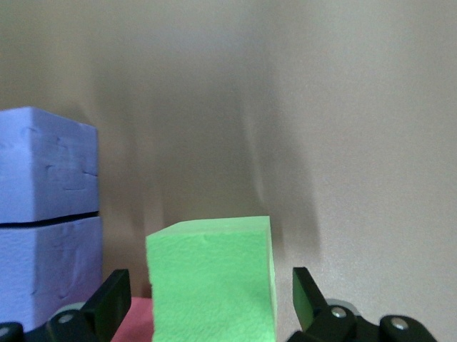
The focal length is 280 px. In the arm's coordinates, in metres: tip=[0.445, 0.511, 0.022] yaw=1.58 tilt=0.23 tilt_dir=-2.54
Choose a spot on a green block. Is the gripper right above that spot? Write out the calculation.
Green block: pixel (211, 271)
Where the gripper would land: (211, 272)
Offset right in the picture ≈ 0.007 m
Offset up in the picture ≈ 0.010 m
Picture right, in the arm's axes = (cos(yaw), sin(yaw)) = (cos(1.58), sin(1.58)) = (-0.009, 1.000)
Picture up, in the arm's axes = (-sin(yaw), cos(yaw)) = (-1.000, -0.009)
Move = offset right × picture right + offset up × picture up = 0.007 × (-0.009, 1.000) + 0.010 × (-1.000, -0.009) = (-0.010, 0.007) m
Goal = tip + move = (0.445, 0.511) + (-0.010, 0.007) = (0.435, 0.518) m
Length of the move = √((-0.010)² + 0.007²) = 0.012 m
Lined up (within 0.02 m)? 0.012 < 0.02, so yes
